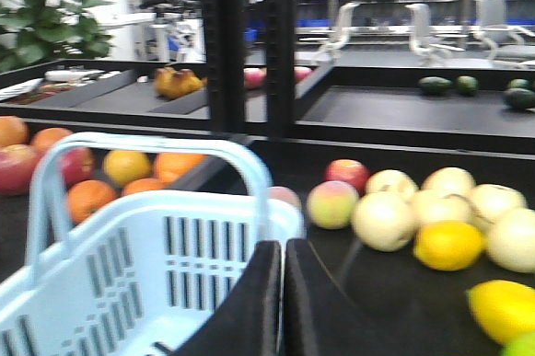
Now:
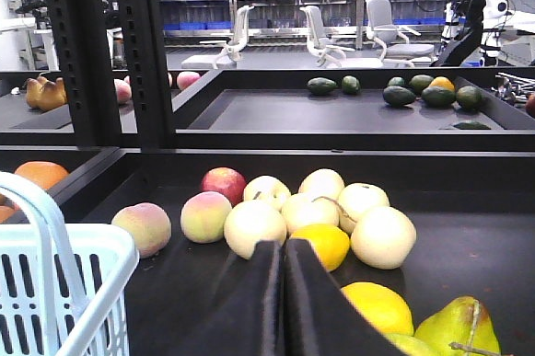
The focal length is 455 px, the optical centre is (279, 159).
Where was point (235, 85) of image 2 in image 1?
[345, 81]
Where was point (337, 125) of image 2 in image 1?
[456, 125]
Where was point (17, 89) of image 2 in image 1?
[144, 78]
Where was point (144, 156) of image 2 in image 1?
[270, 144]
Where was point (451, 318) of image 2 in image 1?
out of view
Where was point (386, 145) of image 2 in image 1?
[514, 149]
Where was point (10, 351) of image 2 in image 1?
[176, 302]
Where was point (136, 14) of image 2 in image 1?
[279, 10]
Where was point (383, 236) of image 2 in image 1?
[523, 239]
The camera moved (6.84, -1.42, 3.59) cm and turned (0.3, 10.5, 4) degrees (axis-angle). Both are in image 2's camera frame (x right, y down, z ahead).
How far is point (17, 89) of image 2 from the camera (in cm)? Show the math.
In image 1: (144, 78)
Lens distortion: small
Without the rotation = (144, 78) rotated by (-0.3, -10.5, -4) degrees = (41, 88)
Disparity in x = 41 − 17 = 24 px
Pixels from centre = 41 − 279 = -238 px
Depth = (focal length × move right − pixels from centre × move ahead) ÷ disparity = (455 × 6.84 − (-238) × 3.59) ÷ 24 = (3112.2 − (-854.42)) ÷ 24 = 3966.62 ÷ 24 = 165.3 cm
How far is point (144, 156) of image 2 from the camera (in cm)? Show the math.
In image 1: (270, 144)
Lens distortion: small
Without the rotation = (270, 144) rotated by (-0.3, -10.5, -4) degrees = (184, 150)
Disparity in x = 184 − 144 = 40 px
Pixels from centre = 184 − 279 = -95 px
Depth = (focal length × move right − pixels from centre × move ahead) ÷ disparity = (455 × 6.84 − (-95) × 3.59) ÷ 40 = (3112.2 − (-341.05)) ÷ 40 = 3453.25 ÷ 40 = 86.3 cm
